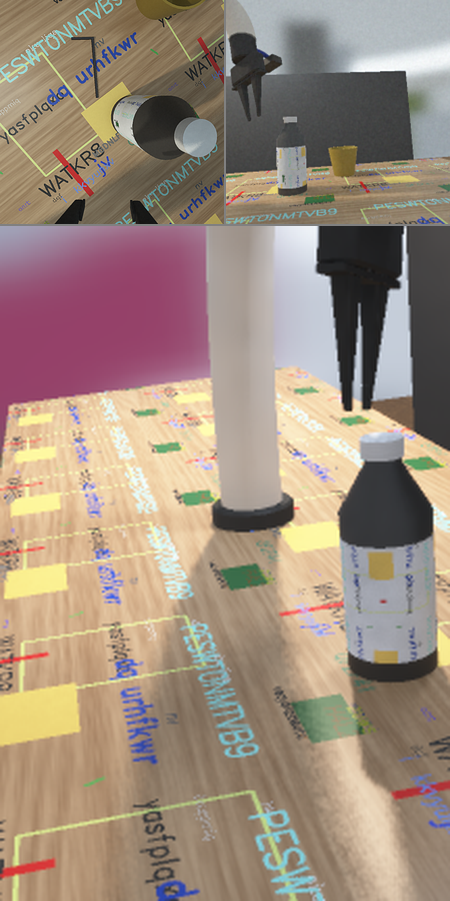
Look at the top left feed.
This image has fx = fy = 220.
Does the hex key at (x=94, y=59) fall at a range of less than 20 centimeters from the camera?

No.

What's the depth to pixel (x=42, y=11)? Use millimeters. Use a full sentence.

Pixel (x=42, y=11) lies at roughly 294 millimeters from the camera.

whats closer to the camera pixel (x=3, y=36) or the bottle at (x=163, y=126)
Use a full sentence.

Looking at pixel (x=3, y=36) and the bottle at (x=163, y=126), the camera sits closer to the bottle at (x=163, y=126).

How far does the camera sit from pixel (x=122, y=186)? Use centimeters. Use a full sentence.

The depth of pixel (x=122, y=186) is 34.0 centimeters.

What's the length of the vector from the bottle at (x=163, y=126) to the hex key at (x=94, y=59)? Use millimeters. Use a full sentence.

The bottle at (x=163, y=126) and the hex key at (x=94, y=59) are 163 millimeters apart.

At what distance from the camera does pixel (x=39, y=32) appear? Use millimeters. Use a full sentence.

The distance from the camera to pixel (x=39, y=32) is 295 millimeters.

